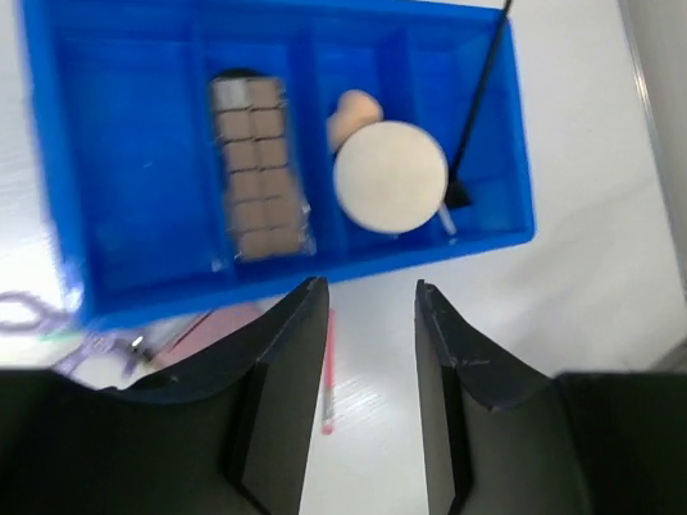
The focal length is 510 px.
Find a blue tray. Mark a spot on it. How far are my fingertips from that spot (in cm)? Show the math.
Where the fingertips would meet: pixel (367, 291), depth ≈ 14.9 cm
Blue tray: pixel (127, 48), depth ≈ 34.5 cm
Ahead = object depth - fingertip depth = 34.5 - 14.9 = 19.6 cm
Right of the fingertips ≈ -17.4 cm
Down from the fingertips ≈ -14.6 cm
Straight-line distance = √(ahead² + right² + down²) = √(19.6² + (-17.4)² + (-14.6)²) = 30.0 cm
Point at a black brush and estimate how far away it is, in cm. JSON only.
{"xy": [458, 197], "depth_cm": 48.5}
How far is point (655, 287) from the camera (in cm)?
66.1
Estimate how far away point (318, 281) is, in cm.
15.0
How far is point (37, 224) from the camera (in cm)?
32.4
